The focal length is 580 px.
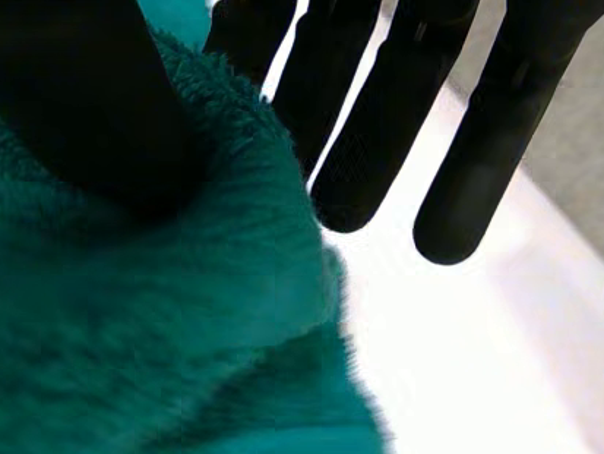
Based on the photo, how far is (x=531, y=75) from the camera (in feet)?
0.39

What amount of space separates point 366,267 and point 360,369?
6.1cm

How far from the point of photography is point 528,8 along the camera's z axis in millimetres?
111

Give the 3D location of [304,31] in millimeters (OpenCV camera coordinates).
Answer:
(1, -44, 132)

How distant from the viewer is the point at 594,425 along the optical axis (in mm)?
308

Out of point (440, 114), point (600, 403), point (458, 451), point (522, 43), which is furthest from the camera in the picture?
point (440, 114)

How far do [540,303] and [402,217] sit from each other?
12.9 centimetres

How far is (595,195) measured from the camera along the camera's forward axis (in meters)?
0.63

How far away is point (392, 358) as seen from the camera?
8.78 inches

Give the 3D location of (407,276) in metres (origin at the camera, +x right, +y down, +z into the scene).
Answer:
(0.050, 0.023, 0.277)

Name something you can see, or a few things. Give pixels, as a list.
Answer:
- towel [27,399]

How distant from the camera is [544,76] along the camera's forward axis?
12.0cm

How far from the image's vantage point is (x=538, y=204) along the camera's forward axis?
58.8cm

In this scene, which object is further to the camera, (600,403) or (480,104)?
(600,403)

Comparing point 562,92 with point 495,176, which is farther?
point 562,92

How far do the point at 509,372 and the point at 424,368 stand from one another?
0.241 feet

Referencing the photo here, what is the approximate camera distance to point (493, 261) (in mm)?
370

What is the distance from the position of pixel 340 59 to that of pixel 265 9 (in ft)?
0.07
